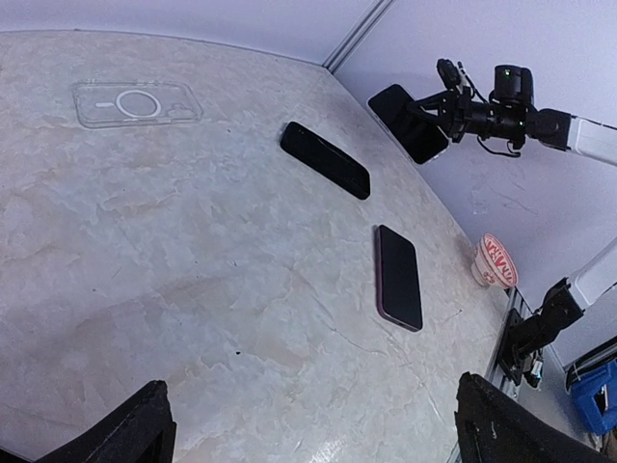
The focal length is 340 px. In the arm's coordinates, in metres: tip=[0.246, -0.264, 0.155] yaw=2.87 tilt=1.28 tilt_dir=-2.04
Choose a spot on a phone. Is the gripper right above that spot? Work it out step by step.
Phone: at (305, 145)
Where the gripper would land: (185, 442)
Gap right in the image ≈ 0.082 m
Gap up in the image ≈ 0.390 m
Image right, in the arm's axes = (cos(yaw), sin(yaw)) = (cos(2.87), sin(2.87)) = (-0.963, 0.268)
Image up, in the arm's axes = (-sin(yaw), cos(yaw)) = (-0.268, -0.963)
Move = gap right × image right + gap up × image up = 0.082 × (-0.963, 0.268) + 0.390 × (-0.268, -0.963) = (-0.183, -0.354) m
New position = tip + move = (0.246, -0.264) + (-0.183, -0.354) = (0.063, -0.618) m
Distance to move = √((-0.183)² + (-0.354)²) = 0.399 m
Lined up (within 0.02 m)? 0.399 ≥ 0.02, so no
